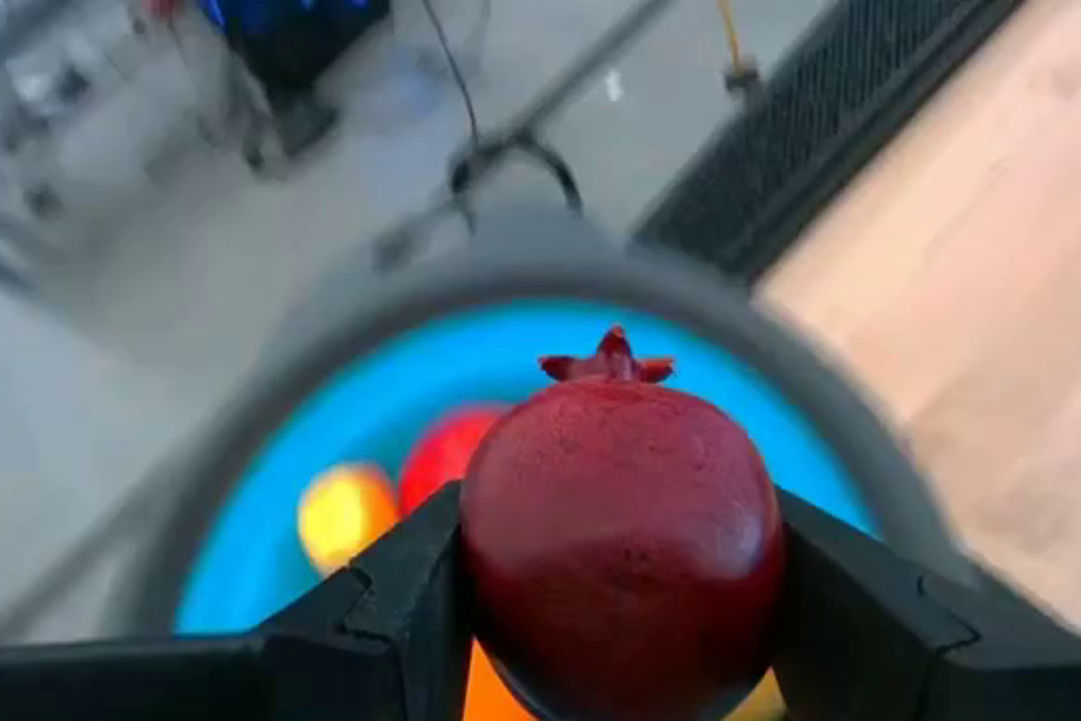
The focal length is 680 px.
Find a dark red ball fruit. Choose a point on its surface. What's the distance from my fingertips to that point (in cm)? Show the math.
Where the fingertips would meet: pixel (614, 505), depth: about 11.0 cm
Dark red ball fruit: pixel (622, 530), depth: about 7.9 cm
Forward = object depth - fingertip depth = 7.9 - 11.0 = -3.1 cm
Right of the fingertips: about -0.2 cm
Down from the fingertips: about -0.2 cm
Distance = sqrt(forward^2 + right^2 + down^2) = sqrt((-3.1)^2 + (-0.2)^2 + (-0.2)^2) = 3.1 cm
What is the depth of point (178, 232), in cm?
208.9
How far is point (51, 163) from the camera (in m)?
2.516
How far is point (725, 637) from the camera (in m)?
0.079
